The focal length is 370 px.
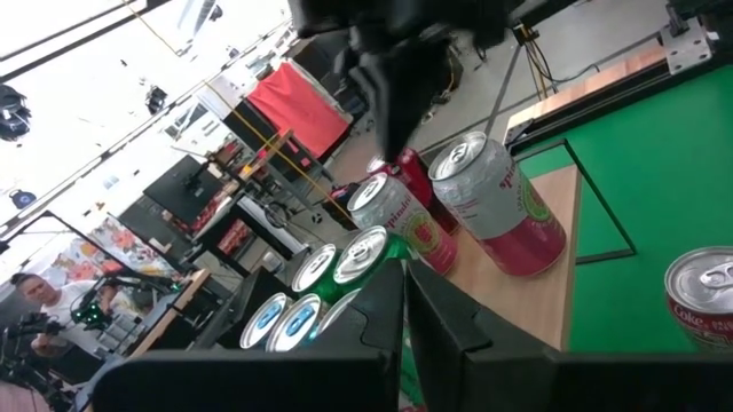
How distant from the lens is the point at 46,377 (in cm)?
231.1

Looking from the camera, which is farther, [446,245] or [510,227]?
[446,245]

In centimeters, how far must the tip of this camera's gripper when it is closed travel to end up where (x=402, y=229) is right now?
21.8

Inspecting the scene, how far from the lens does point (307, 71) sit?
16.218 feet

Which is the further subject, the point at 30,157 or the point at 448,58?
the point at 30,157

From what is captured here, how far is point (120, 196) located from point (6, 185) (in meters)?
0.890

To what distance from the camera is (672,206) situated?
43.7 centimetres

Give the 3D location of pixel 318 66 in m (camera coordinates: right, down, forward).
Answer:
(-0.666, -1.872, 4.858)

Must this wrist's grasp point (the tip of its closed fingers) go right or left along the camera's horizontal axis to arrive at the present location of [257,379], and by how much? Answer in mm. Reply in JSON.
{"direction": "left", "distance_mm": 21}

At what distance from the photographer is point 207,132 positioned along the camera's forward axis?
433.8 cm

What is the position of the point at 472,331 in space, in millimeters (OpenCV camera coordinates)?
(18, 21, 64)

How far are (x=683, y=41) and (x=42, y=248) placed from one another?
3.849 metres

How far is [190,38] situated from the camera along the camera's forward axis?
14.095 ft

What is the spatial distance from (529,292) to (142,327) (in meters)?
2.775

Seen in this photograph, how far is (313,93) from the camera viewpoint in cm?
500.8

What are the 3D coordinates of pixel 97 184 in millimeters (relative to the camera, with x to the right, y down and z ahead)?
(-2742, -248, 3703)

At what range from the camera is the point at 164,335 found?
2454 millimetres

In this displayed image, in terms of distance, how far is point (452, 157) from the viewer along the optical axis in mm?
297

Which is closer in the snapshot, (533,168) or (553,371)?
(553,371)

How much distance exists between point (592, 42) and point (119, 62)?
4469 millimetres

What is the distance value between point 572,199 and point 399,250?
18.9 cm

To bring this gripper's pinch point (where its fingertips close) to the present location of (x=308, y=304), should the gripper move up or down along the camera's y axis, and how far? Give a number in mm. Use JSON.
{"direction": "down", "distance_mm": 48}

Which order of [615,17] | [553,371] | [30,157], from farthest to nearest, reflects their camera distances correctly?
[30,157], [615,17], [553,371]

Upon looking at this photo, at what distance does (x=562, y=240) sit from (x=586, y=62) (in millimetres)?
2935

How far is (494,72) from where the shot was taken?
150.45 inches

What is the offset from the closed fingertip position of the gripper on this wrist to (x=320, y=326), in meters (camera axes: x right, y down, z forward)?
(-0.041, 0.054, 0.120)

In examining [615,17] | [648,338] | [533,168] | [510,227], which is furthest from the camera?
[615,17]
